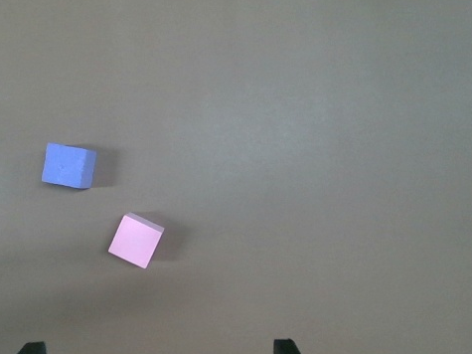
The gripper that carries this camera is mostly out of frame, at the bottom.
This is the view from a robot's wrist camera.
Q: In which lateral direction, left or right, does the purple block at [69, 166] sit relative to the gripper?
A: Left.
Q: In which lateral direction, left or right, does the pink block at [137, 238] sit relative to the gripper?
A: Left.
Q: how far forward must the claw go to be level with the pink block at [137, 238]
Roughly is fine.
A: 41 cm.
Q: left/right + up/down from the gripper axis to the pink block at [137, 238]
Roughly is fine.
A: Left 6 cm and down 4 cm.
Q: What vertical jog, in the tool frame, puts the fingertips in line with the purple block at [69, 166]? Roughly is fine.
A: Up 7 cm.
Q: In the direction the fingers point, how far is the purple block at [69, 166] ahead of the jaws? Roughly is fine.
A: 41 cm.
